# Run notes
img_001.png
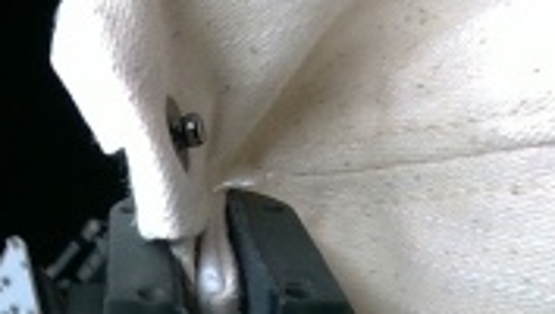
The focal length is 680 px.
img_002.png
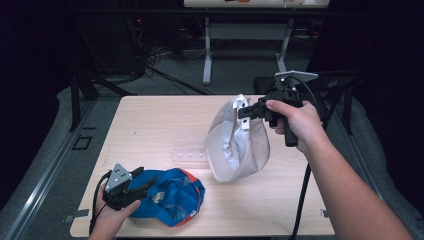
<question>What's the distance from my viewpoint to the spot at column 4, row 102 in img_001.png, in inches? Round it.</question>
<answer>44 in</answer>
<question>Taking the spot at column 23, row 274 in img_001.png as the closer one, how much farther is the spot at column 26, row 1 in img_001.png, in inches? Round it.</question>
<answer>29 in</answer>
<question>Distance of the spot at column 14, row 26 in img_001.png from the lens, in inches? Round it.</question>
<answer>44 in</answer>
